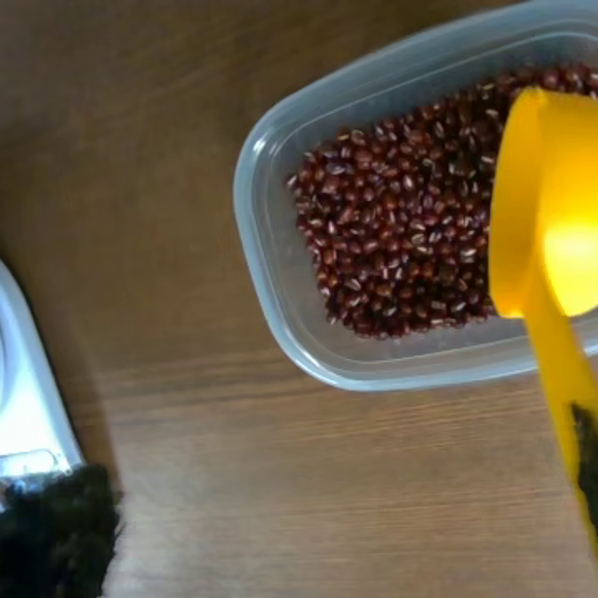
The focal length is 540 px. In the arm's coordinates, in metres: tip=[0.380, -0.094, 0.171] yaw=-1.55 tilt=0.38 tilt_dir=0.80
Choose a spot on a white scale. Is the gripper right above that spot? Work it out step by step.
White scale: pixel (4, 447)
Going straight down, the gripper lands at: (454, 345)
Gap right in the picture ≈ -0.294 m
Gap up in the picture ≈ -0.102 m
Picture right, in the arm's axes = (cos(yaw), sin(yaw)) = (cos(-1.55), sin(-1.55)) = (0.021, -1.000)
Picture up, in the arm's axes = (-sin(yaw), cos(yaw)) = (1.000, 0.021)
Move = gap right × picture right + gap up × picture up = -0.294 × (0.021, -1.000) + (-0.102) × (1.000, 0.021) = (-0.108, 0.292) m
New position = tip + move = (0.380, -0.094) + (-0.108, 0.292) = (0.272, 0.198) m
Distance to move = √((-0.108)² + 0.292²) = 0.311 m
Lined up (within 0.02 m)? 0.311 ≥ 0.02, so no
